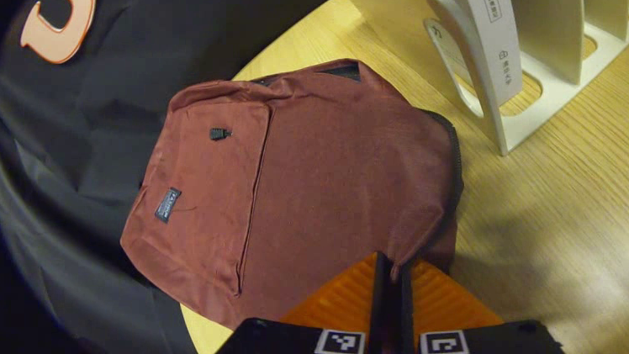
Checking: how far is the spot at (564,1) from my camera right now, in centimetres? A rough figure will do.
Around 7 centimetres
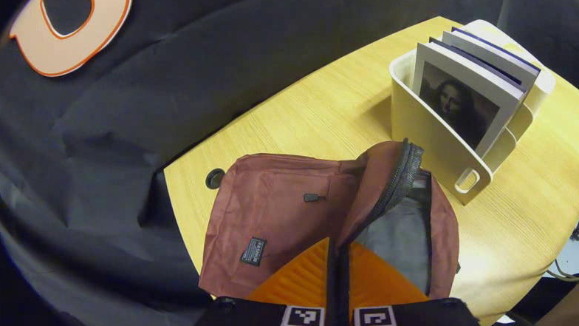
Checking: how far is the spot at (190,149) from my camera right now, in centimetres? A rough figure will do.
Around 58 centimetres
